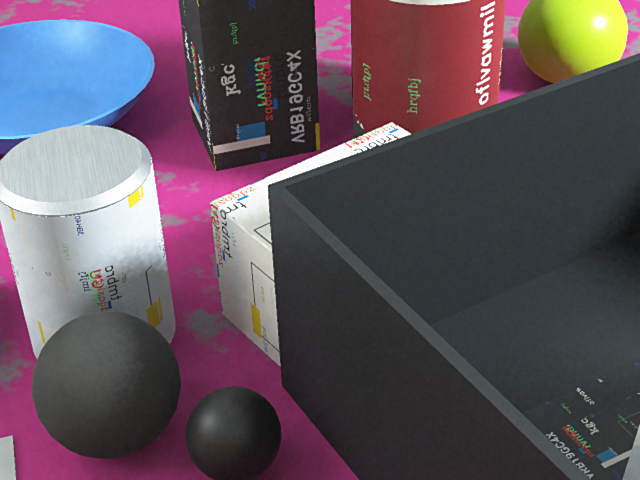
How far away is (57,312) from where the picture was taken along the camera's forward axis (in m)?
0.522

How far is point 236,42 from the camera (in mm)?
656

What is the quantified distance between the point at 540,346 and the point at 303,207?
6.63 inches

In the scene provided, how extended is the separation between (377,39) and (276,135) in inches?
4.50

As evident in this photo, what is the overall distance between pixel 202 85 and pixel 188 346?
18.6 centimetres

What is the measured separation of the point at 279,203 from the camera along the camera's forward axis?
0.470 metres

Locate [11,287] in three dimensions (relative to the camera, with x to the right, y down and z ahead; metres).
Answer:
(-0.172, 0.026, 0.616)

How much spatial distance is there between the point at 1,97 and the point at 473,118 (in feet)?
1.321

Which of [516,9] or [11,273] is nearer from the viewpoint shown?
[11,273]

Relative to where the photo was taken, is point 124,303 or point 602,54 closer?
point 124,303

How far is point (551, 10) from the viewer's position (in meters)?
0.739

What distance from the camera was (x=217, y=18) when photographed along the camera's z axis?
2.111 feet

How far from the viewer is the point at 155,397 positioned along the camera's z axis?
482 millimetres

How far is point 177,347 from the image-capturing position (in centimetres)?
57.2

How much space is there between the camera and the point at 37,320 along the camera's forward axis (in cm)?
53.4

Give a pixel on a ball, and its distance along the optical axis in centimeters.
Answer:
[233,434], 47.2 centimeters

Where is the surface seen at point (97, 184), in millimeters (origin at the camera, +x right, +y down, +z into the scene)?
(-100, -25, 498)

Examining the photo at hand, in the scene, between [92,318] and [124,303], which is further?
[124,303]
